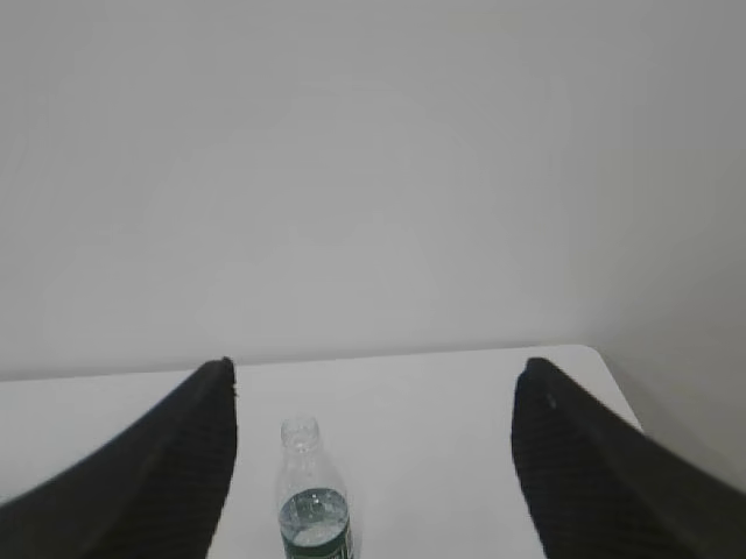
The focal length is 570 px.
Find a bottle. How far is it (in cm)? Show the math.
Location: (311, 494)
Opposite edges: (277, 492), (343, 485)
Size in the image = √((343 − 277)² + (492 − 485)²) = 66 px
True size ≈ 5.5 cm
Distance = focal length × true size / size in the image = 570 × 5.5 / 66 = 47.5 cm
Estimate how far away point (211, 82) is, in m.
0.607
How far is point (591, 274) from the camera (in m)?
0.729
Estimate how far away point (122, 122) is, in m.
0.631
